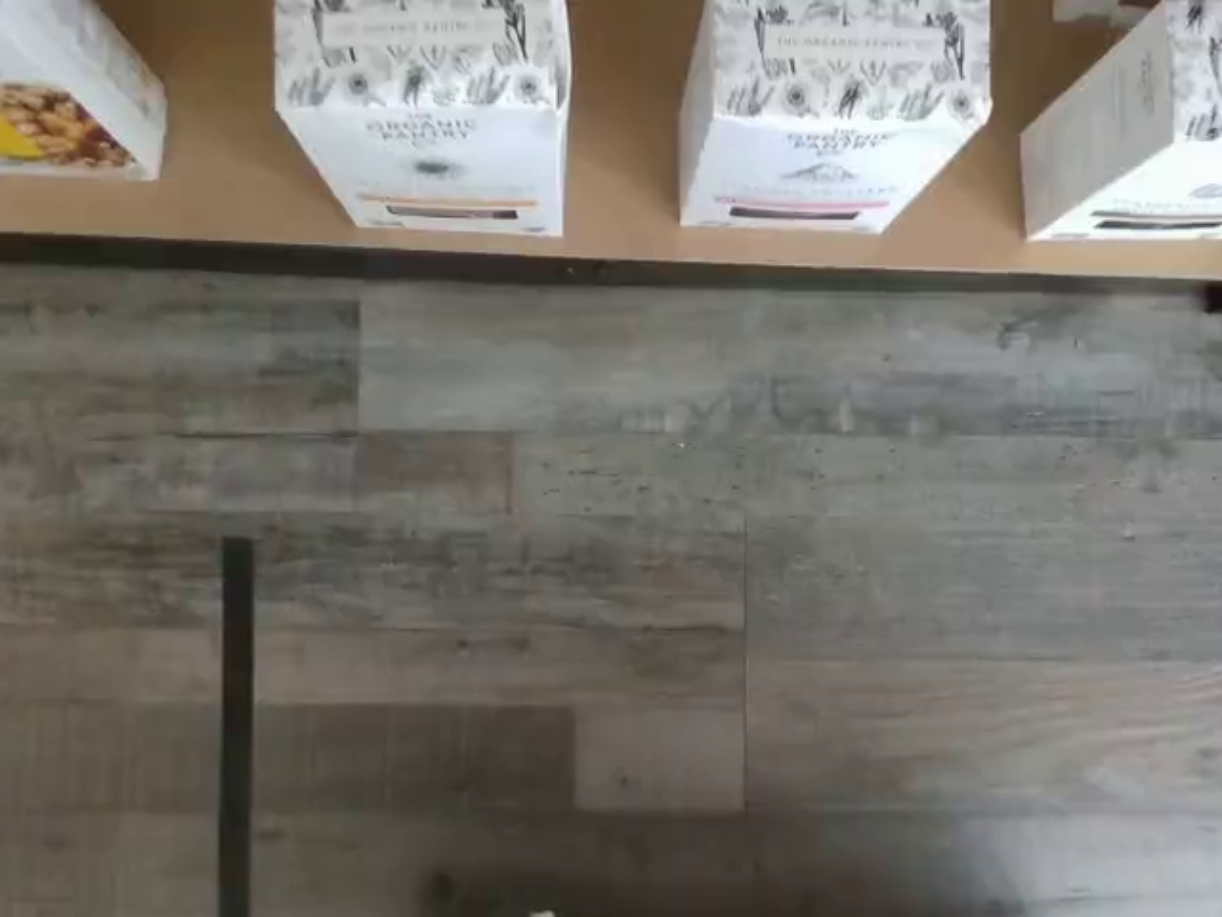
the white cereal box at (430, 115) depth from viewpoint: 50.0 cm.
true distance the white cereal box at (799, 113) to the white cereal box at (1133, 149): 16.7 cm.
